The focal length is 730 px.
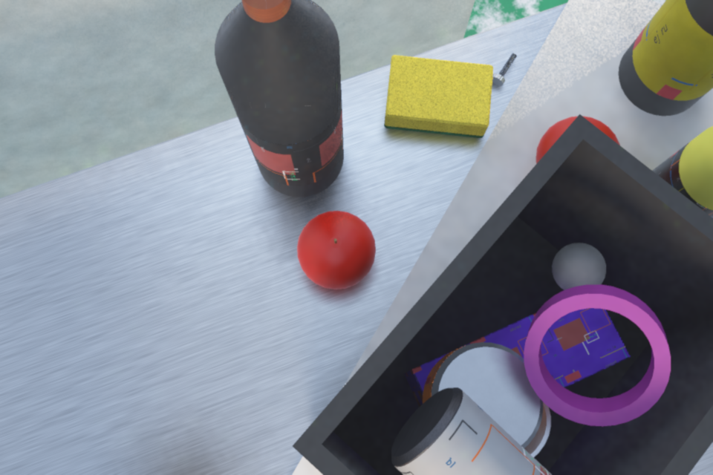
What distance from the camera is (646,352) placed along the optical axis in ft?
2.233

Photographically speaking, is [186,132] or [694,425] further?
[186,132]

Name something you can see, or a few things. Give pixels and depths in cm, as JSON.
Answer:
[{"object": "ball", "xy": [578, 266], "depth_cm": 58.6}]

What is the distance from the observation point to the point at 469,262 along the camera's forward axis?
49.2 cm

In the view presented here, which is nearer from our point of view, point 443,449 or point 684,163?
point 443,449

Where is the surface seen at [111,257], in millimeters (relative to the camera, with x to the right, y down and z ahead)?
(-240, 19, 719)

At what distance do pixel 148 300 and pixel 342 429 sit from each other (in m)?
0.223

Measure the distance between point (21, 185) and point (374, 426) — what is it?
0.893m

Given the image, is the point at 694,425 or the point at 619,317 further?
the point at 619,317

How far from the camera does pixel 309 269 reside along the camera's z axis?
665 millimetres

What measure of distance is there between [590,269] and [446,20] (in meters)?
0.795

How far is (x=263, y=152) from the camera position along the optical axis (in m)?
0.618

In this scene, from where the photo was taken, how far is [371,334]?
0.703m

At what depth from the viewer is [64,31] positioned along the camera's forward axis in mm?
912

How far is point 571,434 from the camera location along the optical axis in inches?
26.71

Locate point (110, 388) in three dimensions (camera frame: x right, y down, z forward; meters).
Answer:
(-0.232, 0.143, 0.691)

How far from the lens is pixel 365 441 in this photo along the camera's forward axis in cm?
67.6

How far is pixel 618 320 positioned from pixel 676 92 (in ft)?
0.736
